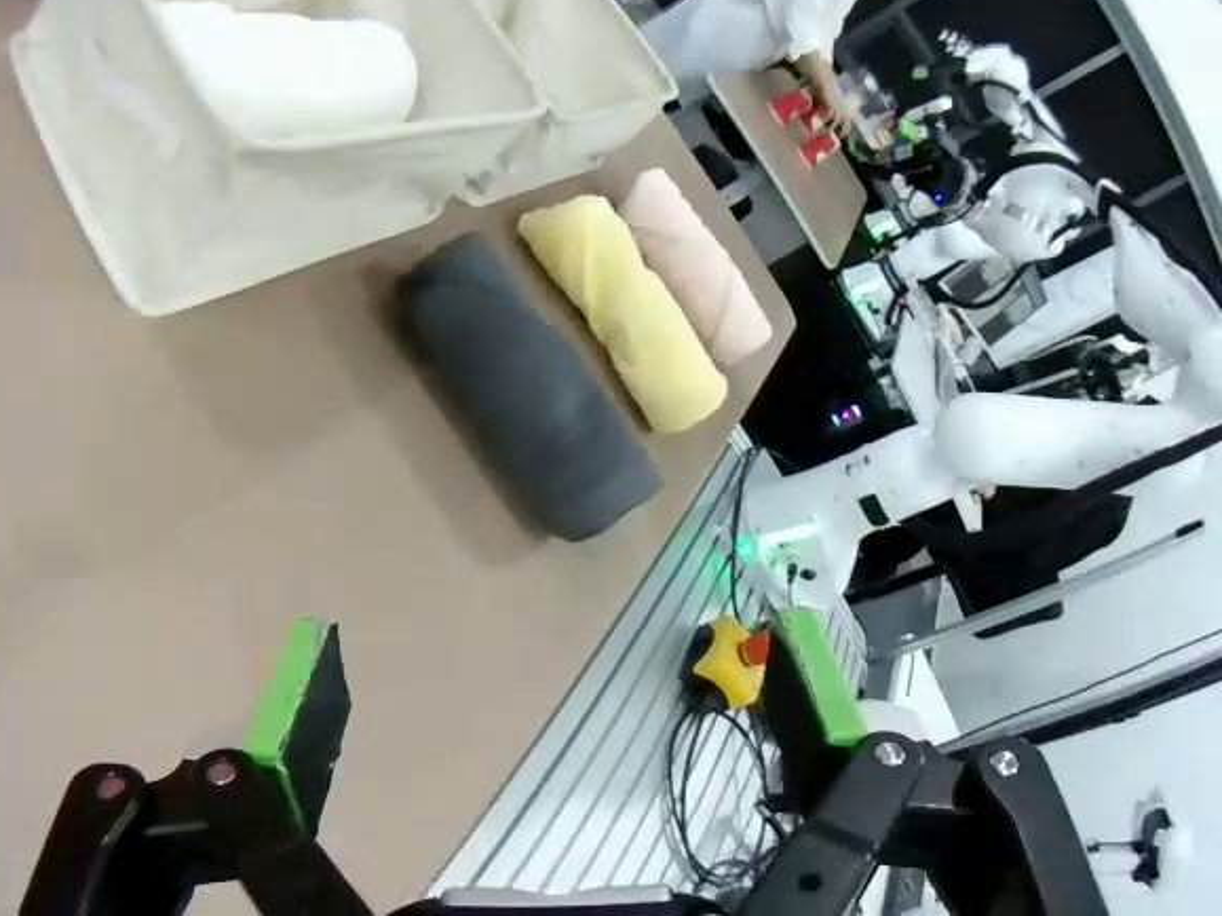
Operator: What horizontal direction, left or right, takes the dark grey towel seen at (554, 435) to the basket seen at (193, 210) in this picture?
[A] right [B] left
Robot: B
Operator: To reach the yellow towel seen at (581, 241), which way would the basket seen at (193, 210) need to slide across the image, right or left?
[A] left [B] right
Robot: B
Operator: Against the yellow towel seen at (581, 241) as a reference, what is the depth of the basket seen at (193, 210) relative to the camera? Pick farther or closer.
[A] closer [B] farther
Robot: A
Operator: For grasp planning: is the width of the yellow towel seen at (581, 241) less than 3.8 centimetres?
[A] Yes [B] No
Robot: B
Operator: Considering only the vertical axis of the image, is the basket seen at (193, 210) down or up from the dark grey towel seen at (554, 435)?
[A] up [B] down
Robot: A
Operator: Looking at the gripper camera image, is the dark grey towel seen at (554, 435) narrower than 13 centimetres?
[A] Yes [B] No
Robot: A
